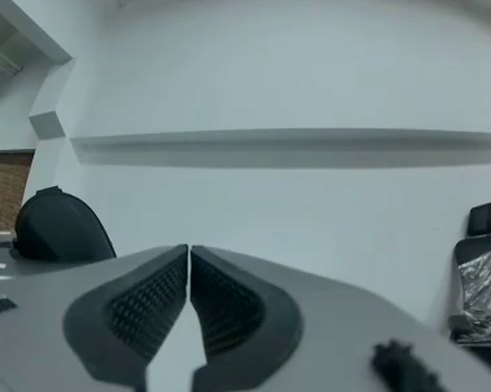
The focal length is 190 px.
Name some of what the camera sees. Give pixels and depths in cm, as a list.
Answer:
- case (61,225): 11.0 cm

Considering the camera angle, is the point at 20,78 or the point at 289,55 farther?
the point at 20,78

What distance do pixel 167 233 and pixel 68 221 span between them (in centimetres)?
86.7

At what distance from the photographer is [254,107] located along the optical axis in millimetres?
871

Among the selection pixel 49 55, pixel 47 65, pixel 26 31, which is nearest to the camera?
pixel 26 31

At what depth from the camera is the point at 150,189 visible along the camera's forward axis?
3.142 feet

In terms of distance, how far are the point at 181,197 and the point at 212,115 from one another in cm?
43.6

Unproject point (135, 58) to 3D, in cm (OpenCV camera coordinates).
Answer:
(-70.5, -90.7, 94.5)

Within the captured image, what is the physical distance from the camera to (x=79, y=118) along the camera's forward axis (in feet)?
2.982

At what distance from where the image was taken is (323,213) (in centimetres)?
93.3

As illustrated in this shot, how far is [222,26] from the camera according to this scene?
0.950 metres

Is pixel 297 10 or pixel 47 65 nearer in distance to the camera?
pixel 297 10

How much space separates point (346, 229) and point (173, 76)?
1195mm

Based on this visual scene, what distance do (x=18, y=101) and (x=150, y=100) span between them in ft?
6.666

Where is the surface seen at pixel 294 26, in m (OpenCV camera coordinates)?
(0.368, -0.990, 0.934)

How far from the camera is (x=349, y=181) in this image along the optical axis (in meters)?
0.948

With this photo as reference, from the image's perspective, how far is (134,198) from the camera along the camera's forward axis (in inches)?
37.56

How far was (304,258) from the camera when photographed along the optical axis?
913mm
